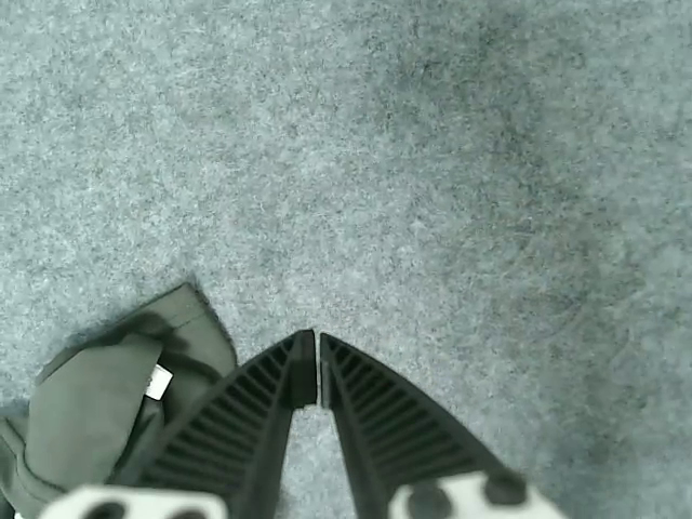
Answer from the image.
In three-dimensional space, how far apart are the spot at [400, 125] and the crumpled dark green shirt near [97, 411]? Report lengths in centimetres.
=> 19.6 cm
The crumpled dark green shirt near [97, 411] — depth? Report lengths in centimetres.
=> 22.9 cm
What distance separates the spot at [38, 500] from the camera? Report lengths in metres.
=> 0.224 m
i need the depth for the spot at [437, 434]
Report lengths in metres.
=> 0.086 m
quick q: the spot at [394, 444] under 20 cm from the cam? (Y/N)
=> Y
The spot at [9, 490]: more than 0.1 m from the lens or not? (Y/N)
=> Y
